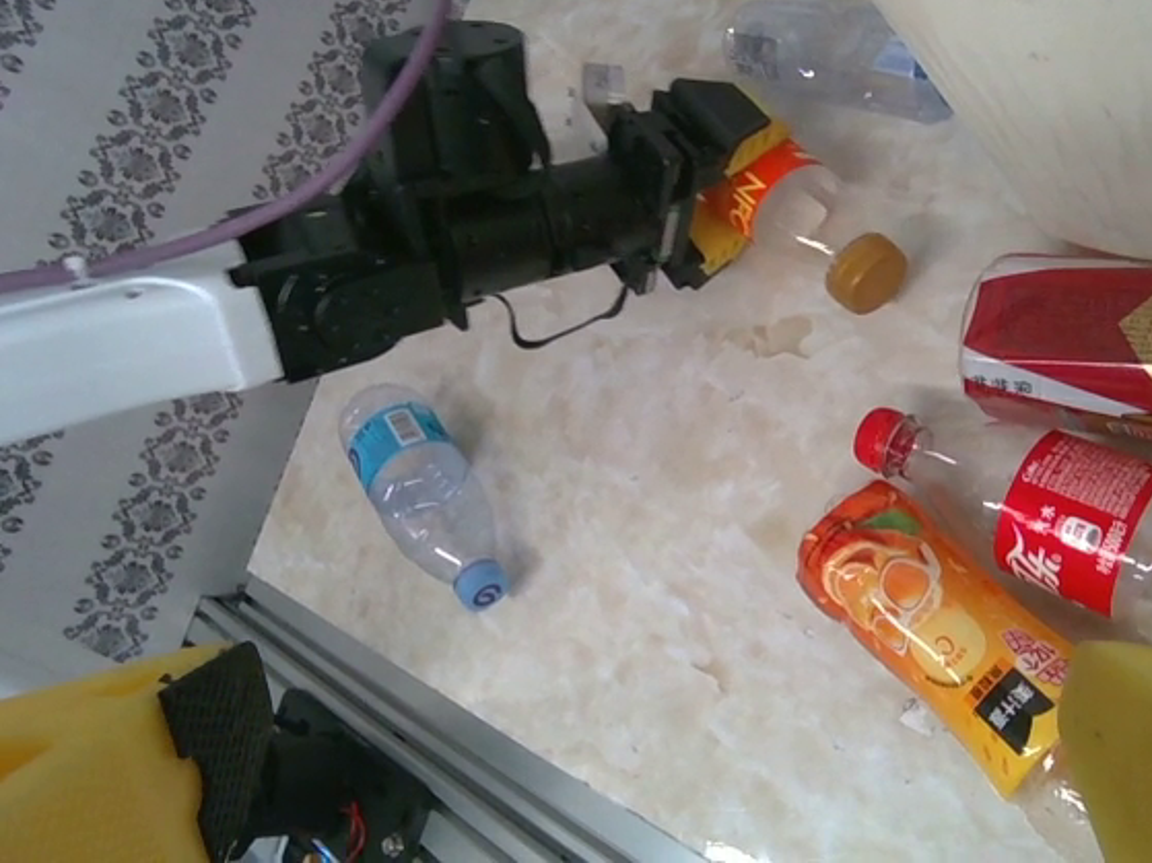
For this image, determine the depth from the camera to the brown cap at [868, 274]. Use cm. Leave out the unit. 40.8
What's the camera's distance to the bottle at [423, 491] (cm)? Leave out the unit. 55.1
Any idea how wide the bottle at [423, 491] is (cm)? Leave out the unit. 6.6
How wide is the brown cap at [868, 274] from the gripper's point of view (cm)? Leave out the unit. 4.0
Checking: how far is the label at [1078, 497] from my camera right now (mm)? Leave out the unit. 295
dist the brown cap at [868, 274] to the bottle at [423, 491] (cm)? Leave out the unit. 32.8
